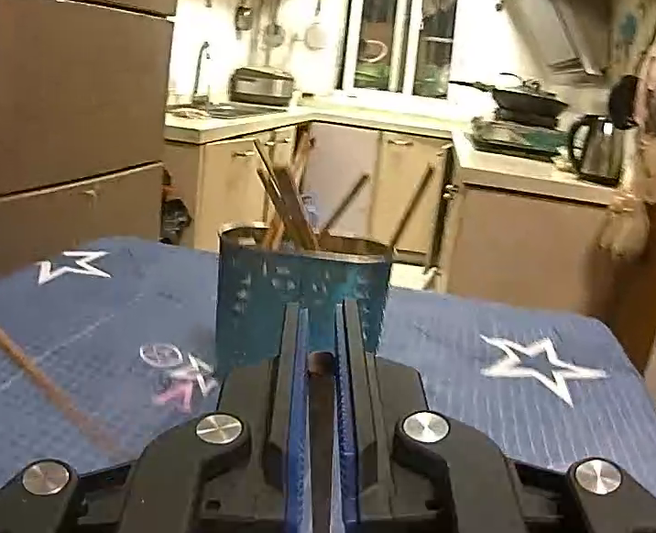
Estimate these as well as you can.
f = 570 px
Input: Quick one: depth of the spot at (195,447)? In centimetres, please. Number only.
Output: 7.7
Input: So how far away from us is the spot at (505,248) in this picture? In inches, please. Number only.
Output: 62.9
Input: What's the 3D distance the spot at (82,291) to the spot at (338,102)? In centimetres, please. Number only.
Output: 290.1
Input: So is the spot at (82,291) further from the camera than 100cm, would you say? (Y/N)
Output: N
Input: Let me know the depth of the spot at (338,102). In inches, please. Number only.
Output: 131.3
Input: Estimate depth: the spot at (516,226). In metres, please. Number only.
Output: 1.569
